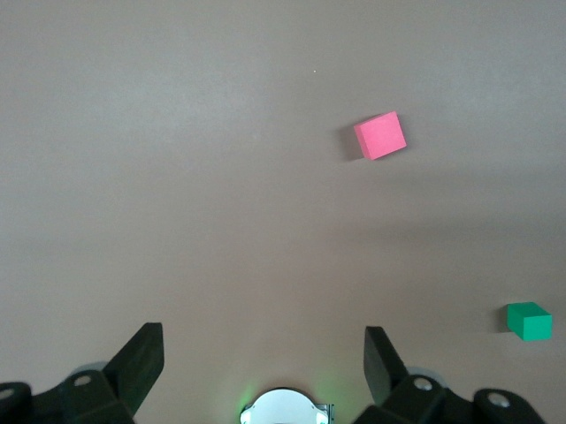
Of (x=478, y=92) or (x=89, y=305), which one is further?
(x=89, y=305)

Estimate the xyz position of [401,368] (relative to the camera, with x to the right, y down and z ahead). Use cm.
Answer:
(3.9, 5.2, 11.5)

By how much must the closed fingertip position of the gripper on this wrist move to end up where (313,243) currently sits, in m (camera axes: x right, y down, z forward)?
(0.063, -0.010, 0.487)

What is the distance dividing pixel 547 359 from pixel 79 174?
99.1 cm

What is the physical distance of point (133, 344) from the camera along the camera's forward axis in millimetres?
129

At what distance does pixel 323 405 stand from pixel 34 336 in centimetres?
63.6

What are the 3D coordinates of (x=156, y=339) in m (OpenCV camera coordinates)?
(-0.055, 0.053, 0.146)

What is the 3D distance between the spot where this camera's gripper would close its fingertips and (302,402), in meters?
0.648

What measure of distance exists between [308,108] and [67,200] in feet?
1.592

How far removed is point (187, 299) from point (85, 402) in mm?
625

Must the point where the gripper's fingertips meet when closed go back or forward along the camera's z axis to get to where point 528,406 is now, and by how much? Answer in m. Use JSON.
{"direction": "back", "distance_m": 0.069}

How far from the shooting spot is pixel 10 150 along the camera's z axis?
0.631 meters

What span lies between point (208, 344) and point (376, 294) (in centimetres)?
35.9

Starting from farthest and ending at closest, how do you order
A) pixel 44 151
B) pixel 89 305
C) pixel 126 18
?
pixel 89 305, pixel 44 151, pixel 126 18

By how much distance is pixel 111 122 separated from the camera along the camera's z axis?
613 mm

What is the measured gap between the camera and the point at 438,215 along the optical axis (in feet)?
2.068

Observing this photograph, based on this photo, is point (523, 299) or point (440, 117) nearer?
point (440, 117)

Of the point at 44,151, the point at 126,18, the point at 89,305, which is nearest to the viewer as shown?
the point at 126,18

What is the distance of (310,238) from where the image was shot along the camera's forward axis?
25.57 inches

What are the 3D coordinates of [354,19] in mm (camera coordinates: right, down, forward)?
(112, -322, 559)

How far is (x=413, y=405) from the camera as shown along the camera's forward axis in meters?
0.095

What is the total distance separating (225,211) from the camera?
0.643 metres

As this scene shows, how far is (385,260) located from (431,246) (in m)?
0.089

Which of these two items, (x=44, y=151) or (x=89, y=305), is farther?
(x=89, y=305)

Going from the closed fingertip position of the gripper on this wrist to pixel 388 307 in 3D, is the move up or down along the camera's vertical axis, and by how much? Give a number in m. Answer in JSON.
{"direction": "down", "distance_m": 0.120}

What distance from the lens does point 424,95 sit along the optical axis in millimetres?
582

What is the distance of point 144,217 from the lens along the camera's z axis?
65.2 centimetres
